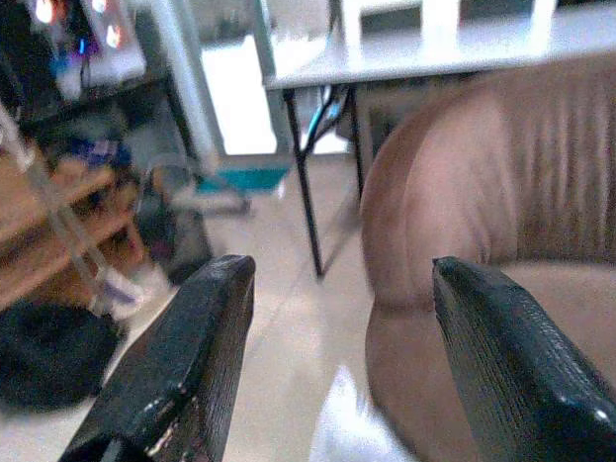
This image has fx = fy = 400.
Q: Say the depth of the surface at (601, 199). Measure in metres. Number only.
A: 0.694
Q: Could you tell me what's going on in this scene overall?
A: Two dark gripper fingers reach into view from the bottom of the picture, in an indoor room with a pale floor. A brown chair stands near a light-topped table with dark legs, and wooden shelving sits on the left. Various blurry items are scattered around the background.
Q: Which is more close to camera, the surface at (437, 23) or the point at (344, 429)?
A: point at (344, 429)
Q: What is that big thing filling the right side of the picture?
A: It looks like a brown upholstered chair with a curved back.
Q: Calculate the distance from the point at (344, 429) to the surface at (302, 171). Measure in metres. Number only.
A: 0.780
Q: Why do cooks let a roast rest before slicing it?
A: Resting helps the meat hold on to its juices, so less runs out when it's cut.
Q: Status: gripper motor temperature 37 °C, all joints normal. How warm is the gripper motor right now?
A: 37 °C
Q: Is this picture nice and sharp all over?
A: No, the gripper fingers in front are fairly crisp, but the room behind them is blurry.
